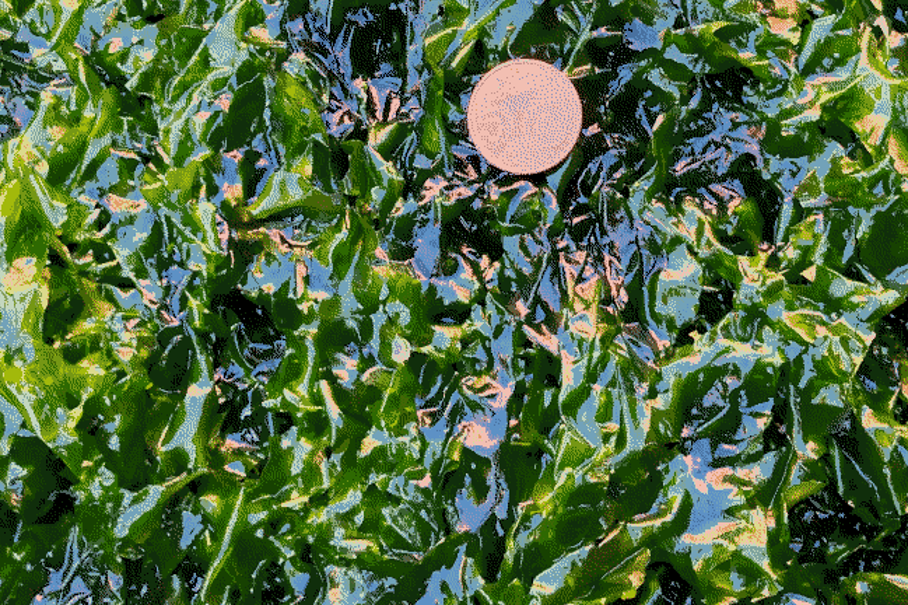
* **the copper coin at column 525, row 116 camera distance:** 36 centimeters.
